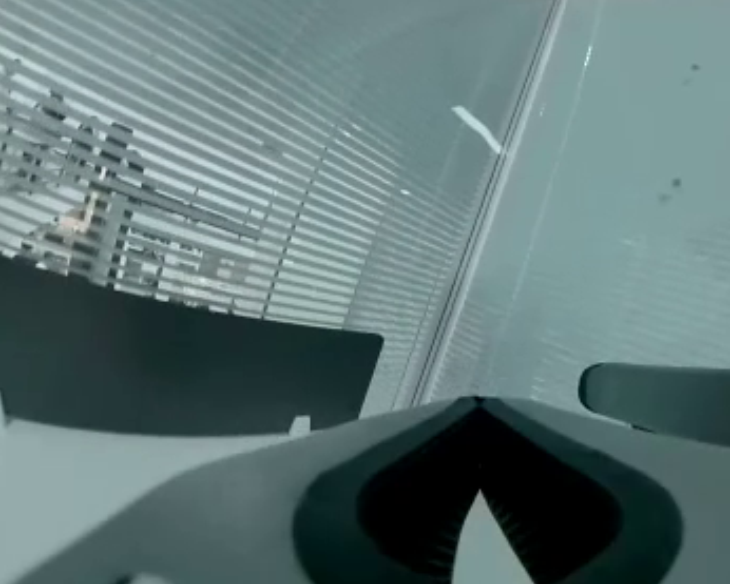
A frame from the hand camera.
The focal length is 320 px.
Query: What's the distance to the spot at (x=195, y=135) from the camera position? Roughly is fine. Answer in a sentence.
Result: Its depth is about 17 inches.
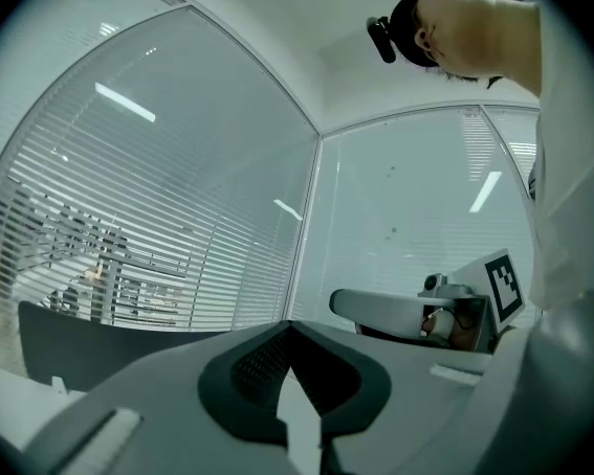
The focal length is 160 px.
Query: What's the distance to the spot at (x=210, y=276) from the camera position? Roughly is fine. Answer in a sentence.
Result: Its depth is about 19 inches.
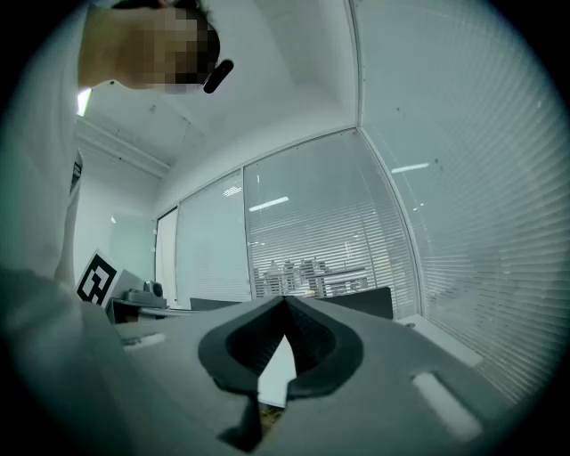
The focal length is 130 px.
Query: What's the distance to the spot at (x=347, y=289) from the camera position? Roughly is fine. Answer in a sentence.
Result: Its depth is about 30 inches.
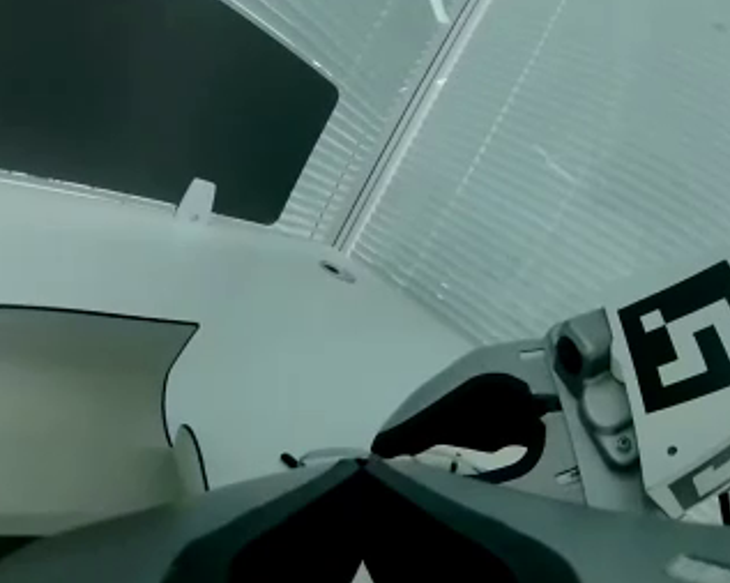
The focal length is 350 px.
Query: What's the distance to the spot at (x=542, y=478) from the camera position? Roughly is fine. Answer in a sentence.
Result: Its depth is about 5 inches.
